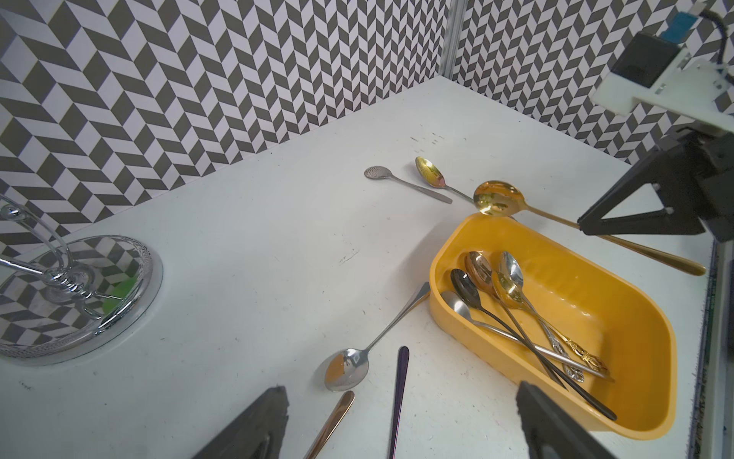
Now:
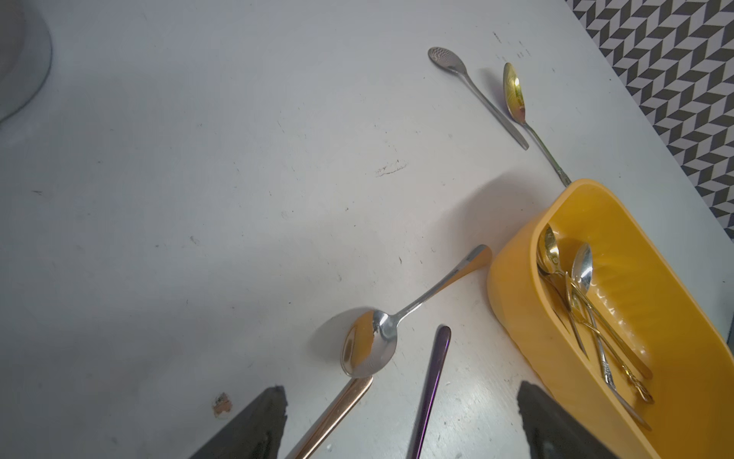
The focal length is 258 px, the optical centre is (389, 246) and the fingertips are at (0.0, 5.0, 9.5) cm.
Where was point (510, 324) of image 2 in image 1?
[452, 332]
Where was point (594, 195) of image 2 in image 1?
[486, 221]
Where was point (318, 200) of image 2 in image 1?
[303, 292]
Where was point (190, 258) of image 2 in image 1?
[236, 350]
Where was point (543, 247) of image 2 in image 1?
[471, 267]
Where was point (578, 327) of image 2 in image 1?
[521, 316]
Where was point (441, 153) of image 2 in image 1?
[383, 232]
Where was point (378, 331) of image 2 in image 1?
[348, 362]
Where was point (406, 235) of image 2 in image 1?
[366, 294]
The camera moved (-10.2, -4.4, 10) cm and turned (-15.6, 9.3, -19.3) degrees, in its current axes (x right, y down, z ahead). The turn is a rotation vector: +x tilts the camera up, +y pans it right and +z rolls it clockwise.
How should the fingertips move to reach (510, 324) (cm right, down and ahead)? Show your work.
Match in image 1: (452, 332)
Lens distortion: small
Without the rotation = (452, 332) rotated by (15.6, -9.3, 19.3) degrees = (389, 267)
Disparity in x = 389 - 510 = -121 px
Pixels from centre = 389 - 389 = 0 px
Depth = (focal length * move right - pixels from centre * move ahead) / disparity = (258 * (-10.2) - 0 * 10) / (-121) = (-2631.6 - 0) / (-121) = -2631.6 / (-121) = 21.7 cm
Right of the camera ~ 10.1 cm
Down from the camera ~ 6.1 cm
Offset = (right, down, depth) - fingertips = (10.1, 6.1, 21.7) - (0.0, 5.0, 9.5) = (10.1, 1.1, 12.2) cm
Between the fingers? no
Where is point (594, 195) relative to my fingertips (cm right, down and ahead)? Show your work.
Match in image 1: (486, 221)
Lens distortion: small
Without the rotation = (486, 221) rotated by (15.6, -9.3, 19.3) degrees = (459, 178)
Disparity in x = 459 - 594 = -135 px
Pixels from centre = 459 - 389 = 70 px
Depth = (focal length * move right - pixels from centre * move ahead) / disparity = (258 * (-10.2) - 70 * 10) / (-135) = (-2631.6 - 700) / (-135) = -3331.6 / (-135) = 24.7 cm
Right of the camera ~ 19.5 cm
Down from the camera ~ -4.7 cm
Offset = (right, down, depth) - fingertips = (19.5, -4.7, 24.7) - (0.0, 5.0, 9.5) = (19.5, -9.7, 15.2) cm
Between the fingers? no
